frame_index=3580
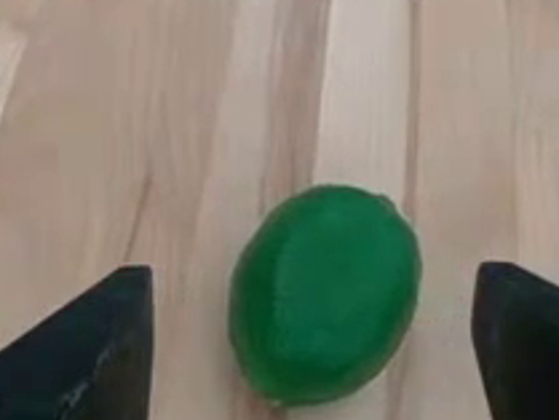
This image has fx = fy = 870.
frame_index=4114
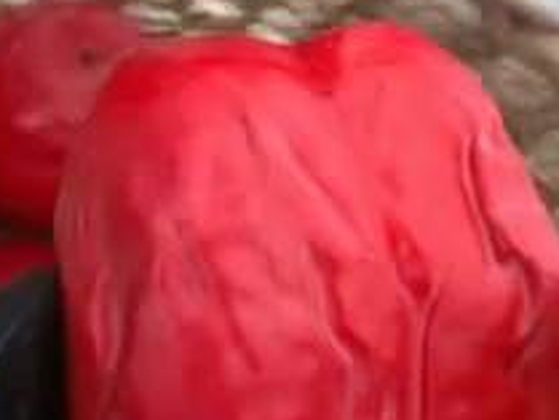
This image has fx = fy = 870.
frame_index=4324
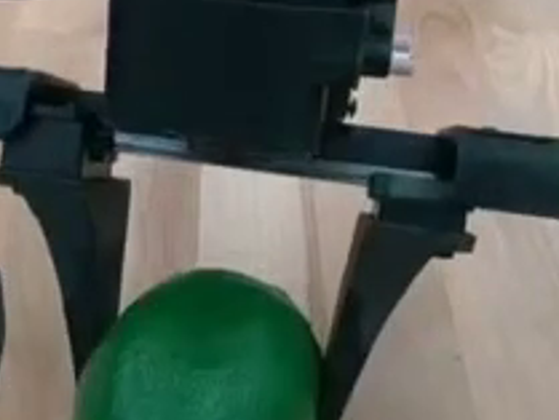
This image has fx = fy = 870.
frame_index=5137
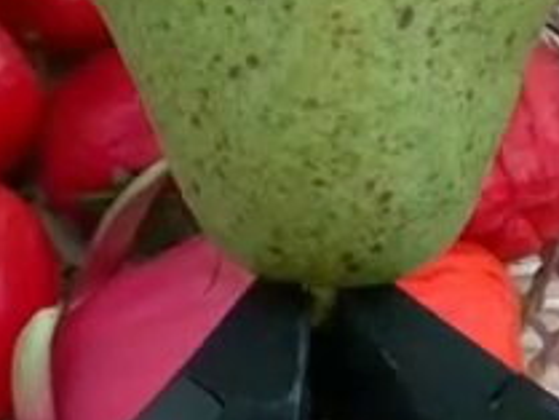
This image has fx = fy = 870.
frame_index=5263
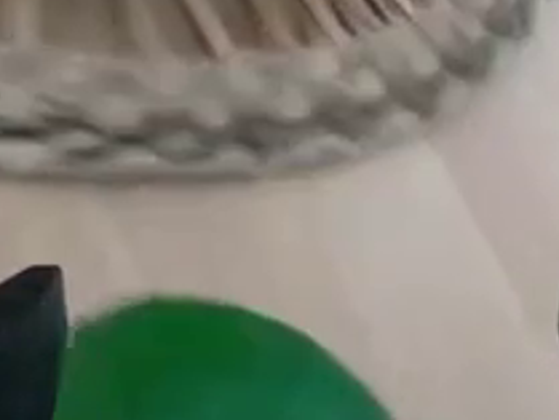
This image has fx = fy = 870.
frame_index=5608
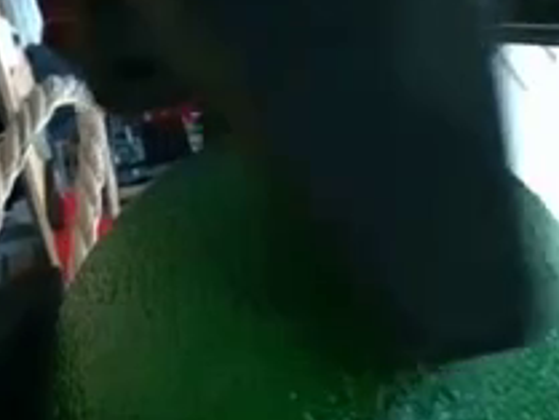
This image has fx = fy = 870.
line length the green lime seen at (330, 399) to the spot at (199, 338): 13 mm.
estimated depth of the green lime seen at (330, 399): 74 mm.
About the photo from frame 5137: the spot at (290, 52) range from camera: 79 mm.
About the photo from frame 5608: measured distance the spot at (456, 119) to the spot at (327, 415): 27 mm.
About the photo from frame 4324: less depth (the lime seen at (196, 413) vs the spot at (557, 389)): The lime seen at (196, 413).
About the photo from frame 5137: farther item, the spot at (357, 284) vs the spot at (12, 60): The spot at (12, 60).
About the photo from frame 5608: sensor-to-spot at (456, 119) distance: 70 mm.
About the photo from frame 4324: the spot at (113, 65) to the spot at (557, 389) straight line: 198 mm.
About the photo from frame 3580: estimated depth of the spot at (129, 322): 87 mm.
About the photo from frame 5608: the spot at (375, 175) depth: 69 mm.
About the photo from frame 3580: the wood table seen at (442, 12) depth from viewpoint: 444 mm.
